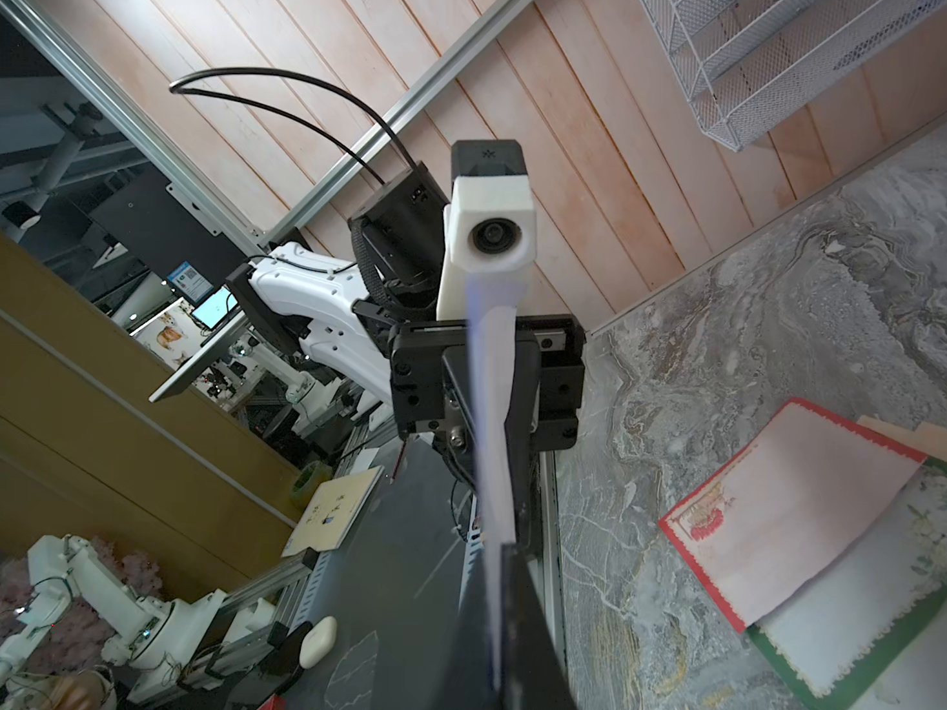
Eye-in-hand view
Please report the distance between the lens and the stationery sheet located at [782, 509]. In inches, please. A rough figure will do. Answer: Its depth is about 14in.
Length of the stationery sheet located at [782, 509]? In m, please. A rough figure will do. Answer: I'd guess 0.18m.
